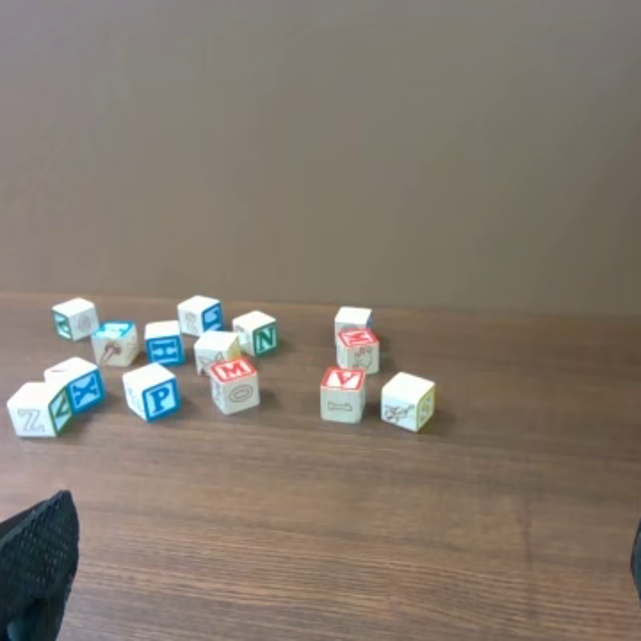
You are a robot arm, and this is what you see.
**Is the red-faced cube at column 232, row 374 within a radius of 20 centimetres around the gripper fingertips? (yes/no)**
no

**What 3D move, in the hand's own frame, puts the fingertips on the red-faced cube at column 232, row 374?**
9.8 centimetres to the left, 15.3 centimetres down, 31.5 centimetres forward

